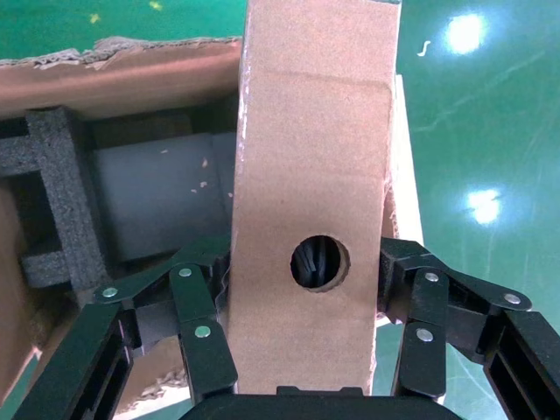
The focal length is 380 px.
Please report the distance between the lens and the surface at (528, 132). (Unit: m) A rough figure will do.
Approx. 0.69 m
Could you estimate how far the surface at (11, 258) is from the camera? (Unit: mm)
Approx. 429 mm
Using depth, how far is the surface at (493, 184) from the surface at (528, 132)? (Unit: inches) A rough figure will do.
Approx. 4 in
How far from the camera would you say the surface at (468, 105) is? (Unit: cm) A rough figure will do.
Approx. 65 cm
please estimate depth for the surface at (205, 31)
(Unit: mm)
Approx. 518 mm
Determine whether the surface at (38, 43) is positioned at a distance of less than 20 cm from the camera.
No
